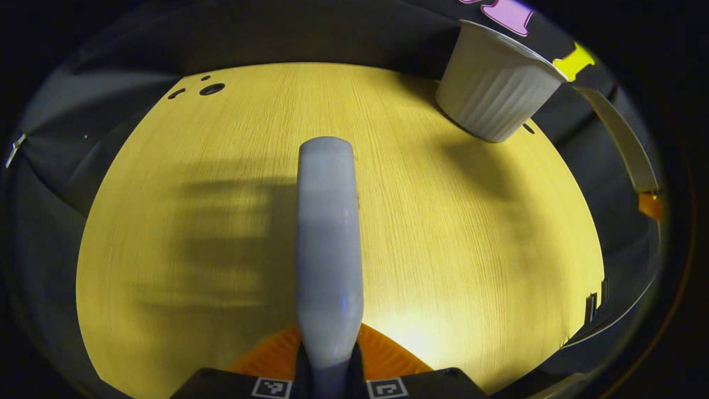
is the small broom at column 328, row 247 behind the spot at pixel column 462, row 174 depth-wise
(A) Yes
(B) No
(B) No
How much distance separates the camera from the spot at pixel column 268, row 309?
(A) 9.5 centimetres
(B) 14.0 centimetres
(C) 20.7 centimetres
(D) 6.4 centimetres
(B) 14.0 centimetres
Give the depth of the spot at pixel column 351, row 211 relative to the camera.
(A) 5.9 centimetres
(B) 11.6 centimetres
(B) 11.6 centimetres
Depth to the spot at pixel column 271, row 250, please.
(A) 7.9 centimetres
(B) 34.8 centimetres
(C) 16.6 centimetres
(C) 16.6 centimetres
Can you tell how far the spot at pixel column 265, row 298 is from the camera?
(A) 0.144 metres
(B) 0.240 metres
(A) 0.144 metres
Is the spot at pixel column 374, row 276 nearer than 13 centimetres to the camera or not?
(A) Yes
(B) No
(B) No
